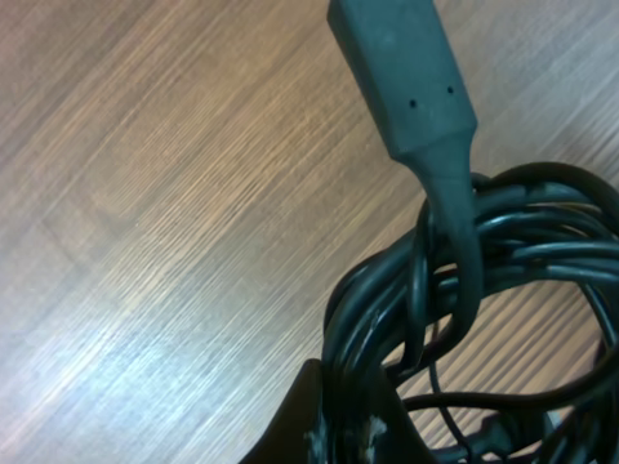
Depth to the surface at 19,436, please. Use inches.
Roughly 12.2 inches.
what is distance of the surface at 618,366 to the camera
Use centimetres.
Roughly 9.2 centimetres.
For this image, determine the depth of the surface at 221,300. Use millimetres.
Roughly 296 millimetres.
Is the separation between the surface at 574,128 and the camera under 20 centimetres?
No.
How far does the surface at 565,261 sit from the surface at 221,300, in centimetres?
Roughly 23.8 centimetres.
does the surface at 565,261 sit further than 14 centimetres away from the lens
No.
